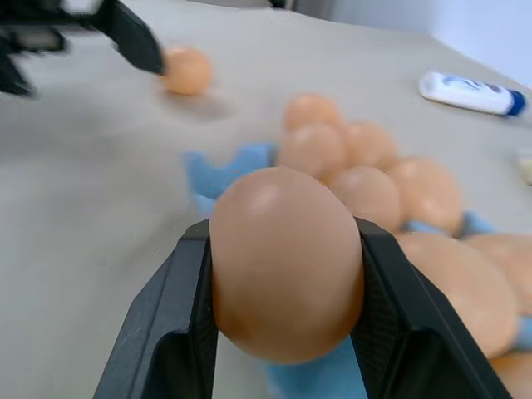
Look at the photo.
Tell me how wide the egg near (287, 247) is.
About 1.3 inches.
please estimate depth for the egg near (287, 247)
About 2.6 inches.
